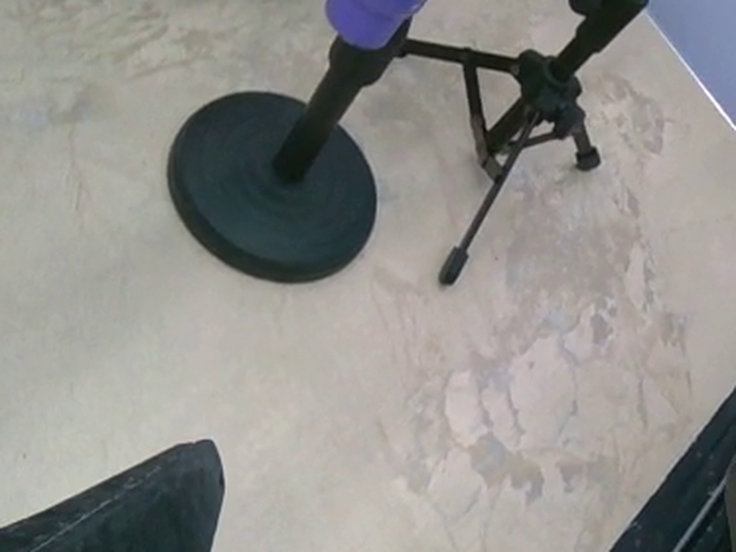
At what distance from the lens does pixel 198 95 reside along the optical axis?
0.482m

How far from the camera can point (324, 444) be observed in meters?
0.421

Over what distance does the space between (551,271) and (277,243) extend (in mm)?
184

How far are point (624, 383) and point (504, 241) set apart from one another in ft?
0.385

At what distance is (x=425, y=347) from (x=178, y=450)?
1.084 feet

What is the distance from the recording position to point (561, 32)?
0.643 m

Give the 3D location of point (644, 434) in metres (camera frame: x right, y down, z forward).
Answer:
(0.171, 0.098, 0.504)

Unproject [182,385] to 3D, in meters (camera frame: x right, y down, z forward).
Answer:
(-0.083, 0.051, 0.407)

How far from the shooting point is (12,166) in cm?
42.3

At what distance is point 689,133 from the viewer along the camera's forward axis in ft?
2.161

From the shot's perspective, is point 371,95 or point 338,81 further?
point 371,95

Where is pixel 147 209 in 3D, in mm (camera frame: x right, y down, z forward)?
(-104, -31, 440)

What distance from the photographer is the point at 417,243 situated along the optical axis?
1.635 ft

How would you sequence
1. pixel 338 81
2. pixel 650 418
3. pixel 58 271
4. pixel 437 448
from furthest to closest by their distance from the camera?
pixel 650 418, pixel 437 448, pixel 58 271, pixel 338 81

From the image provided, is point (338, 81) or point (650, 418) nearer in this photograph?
point (338, 81)

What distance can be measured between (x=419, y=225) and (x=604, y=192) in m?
0.160

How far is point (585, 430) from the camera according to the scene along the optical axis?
0.487 metres

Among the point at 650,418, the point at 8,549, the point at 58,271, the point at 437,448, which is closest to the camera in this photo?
the point at 8,549

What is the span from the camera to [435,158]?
53.2 cm

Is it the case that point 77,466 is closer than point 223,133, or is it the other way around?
point 77,466

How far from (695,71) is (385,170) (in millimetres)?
396

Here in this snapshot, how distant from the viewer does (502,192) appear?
543 mm

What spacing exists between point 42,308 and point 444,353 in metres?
0.199
